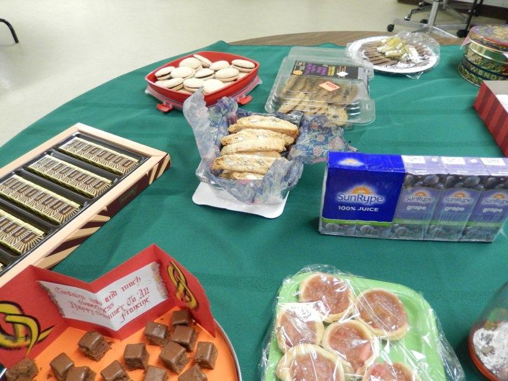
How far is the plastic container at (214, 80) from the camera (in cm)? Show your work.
Edge pixels: (145, 87), (259, 76)
Physical span ≈ 27.6 cm
Span in pixels = √((259 - 145)² + (87 - 76)²) = 115 px
Focal length ≈ 370 px
Distance from the camera = focal length × physical span / span in pixels = 370 × 27.6 / 115 = 88.8 cm
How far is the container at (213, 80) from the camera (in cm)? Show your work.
Edge pixels: (146, 85), (258, 74)
Physical span ≈ 27.4 cm
Span in pixels = √((258 - 146)² + (85 - 74)²) = 113 px
Distance from the camera = focal length × physical span / span in pixels = 370 × 27.4 / 113 = 89.7 cm
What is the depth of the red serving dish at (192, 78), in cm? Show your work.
Edge pixels: (145, 90), (260, 79)
Physical span ≈ 27.9 cm
Span in pixels = √((260 - 145)² + (90 - 79)²) = 116 px
Distance from the camera = focal length × physical span / span in pixels = 370 × 27.9 / 116 = 89.0 cm
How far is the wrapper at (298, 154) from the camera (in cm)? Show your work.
Edge pixels: (183, 114), (353, 148)
Physical span ≈ 29.8 cm
Span in pixels = √((353 - 183)² + (148 - 114)²) = 173 px
Distance from the camera = focal length × physical span / span in pixels = 370 × 29.8 / 173 = 63.7 cm
